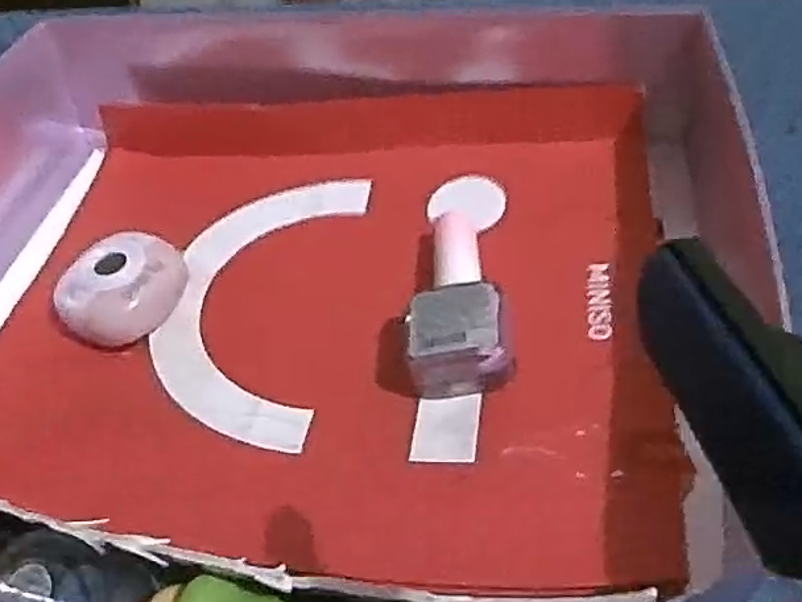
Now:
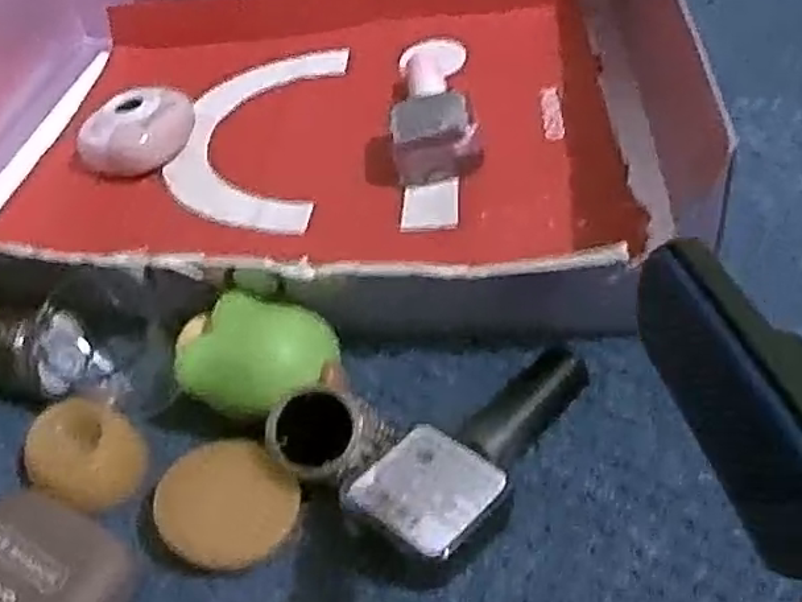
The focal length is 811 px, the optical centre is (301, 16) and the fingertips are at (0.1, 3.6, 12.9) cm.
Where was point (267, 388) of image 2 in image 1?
out of view
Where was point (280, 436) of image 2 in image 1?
out of view
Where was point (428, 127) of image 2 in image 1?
[449, 339]
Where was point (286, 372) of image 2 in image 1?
out of view
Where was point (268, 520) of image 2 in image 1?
out of view
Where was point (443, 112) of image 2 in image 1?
[470, 318]
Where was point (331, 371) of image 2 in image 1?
out of view
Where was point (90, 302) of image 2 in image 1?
[53, 542]
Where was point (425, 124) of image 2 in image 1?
[447, 334]
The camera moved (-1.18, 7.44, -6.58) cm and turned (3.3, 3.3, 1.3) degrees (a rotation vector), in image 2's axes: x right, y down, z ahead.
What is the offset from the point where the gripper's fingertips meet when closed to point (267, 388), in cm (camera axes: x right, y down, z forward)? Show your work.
In image 1: out of view, so can't triangulate
Estimated depth ≈ 19.7 cm
Right of the camera ≈ -0.9 cm
Down from the camera ≈ 9.8 cm
Offset = (right, down, depth) − fingertips = (-0.9, 9.8, 19.7) − (0.1, 3.6, 12.9) = (-1.0, 6.2, 6.8) cm
Between the fingers? no
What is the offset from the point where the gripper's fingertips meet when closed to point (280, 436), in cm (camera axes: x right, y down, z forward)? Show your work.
In image 1: out of view, so can't triangulate
Estimated depth ≈ 18.5 cm
Right of the camera ≈ -0.5 cm
Down from the camera ≈ 10.6 cm
Offset = (right, down, depth) − fingertips = (-0.5, 10.6, 18.5) − (0.1, 3.6, 12.9) = (-0.6, 7.0, 5.6) cm
Between the fingers? no
